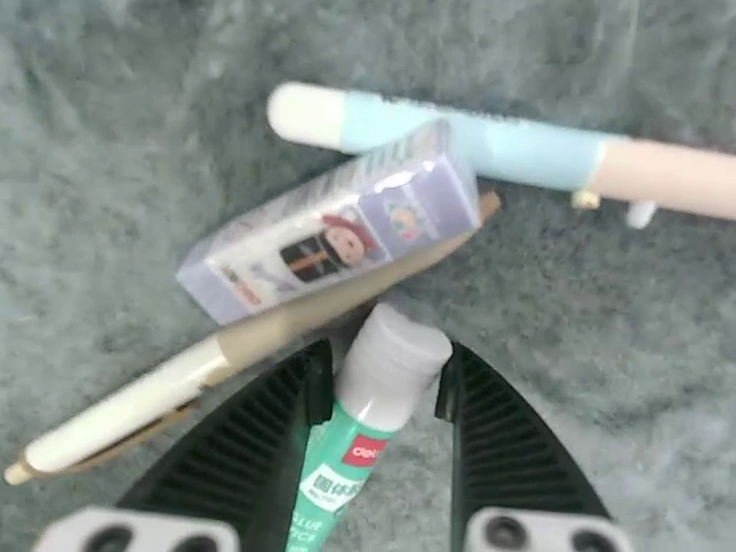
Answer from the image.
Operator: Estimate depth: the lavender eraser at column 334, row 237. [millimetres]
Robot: 100 mm.
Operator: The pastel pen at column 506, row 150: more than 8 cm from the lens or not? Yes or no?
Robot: Yes.
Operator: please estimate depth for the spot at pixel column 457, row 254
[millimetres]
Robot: 120 mm.
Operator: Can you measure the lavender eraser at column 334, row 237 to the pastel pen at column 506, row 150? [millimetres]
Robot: 38 mm.
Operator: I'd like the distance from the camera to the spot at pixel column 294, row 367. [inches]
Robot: 4.7 in.
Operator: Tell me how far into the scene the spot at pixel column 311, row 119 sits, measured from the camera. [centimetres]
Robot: 10.3 cm.
